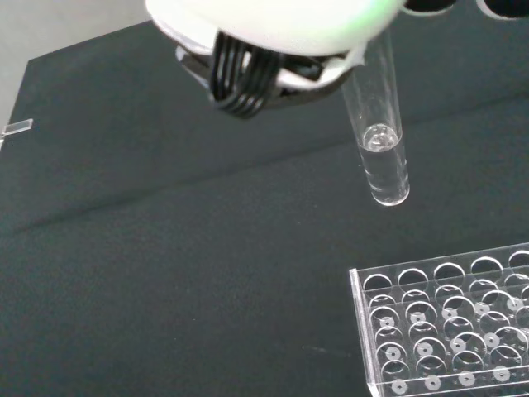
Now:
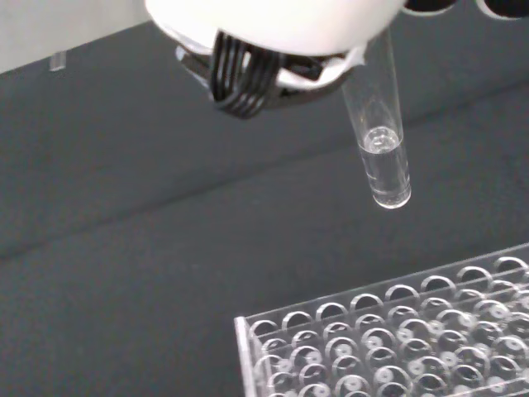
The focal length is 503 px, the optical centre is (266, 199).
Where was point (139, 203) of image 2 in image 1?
[245, 159]
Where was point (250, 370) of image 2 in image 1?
[367, 317]
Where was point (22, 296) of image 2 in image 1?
[137, 237]
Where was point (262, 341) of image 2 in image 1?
[370, 296]
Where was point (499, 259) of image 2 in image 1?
out of view
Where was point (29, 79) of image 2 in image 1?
[140, 38]
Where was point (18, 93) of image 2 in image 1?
[130, 50]
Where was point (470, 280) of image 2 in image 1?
out of view
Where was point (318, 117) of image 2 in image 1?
[430, 82]
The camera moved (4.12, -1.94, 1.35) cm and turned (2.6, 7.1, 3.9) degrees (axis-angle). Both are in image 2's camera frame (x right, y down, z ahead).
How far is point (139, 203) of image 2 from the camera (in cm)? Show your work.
Same point in image 1: (245, 159)
Lens distortion: small
With the camera's turn undone = (245, 159) rotated by (-2.6, -7.1, -3.9) degrees = (180, 185)
Parallax in x = 180 - 139 = 41 px
Pixels from centre = 180 - 266 = -86 px
Depth = (focal length * move right - pixels from centre * move ahead) / parallax = (503 * 4.12 - (-86) * 1.35) / 41 = (2072.36 - (-116.1)) / 41 = 2188.46 / 41 = 53.4 cm
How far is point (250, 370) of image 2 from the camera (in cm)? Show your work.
Same point in image 1: (367, 317)
Lens distortion: small
With the camera's turn undone = (367, 317) rotated by (-2.6, -7.1, -3.9) degrees = (313, 334)
Parallax in x = 313 - 250 = 63 px
Pixels from centre = 313 - 266 = 47 px
Depth = (focal length * move right - pixels from centre * move ahead) / parallax = (503 * 4.12 - 47 * 1.35) / 63 = (2072.36 - 63.45) / 63 = 2008.91 / 63 = 31.9 cm
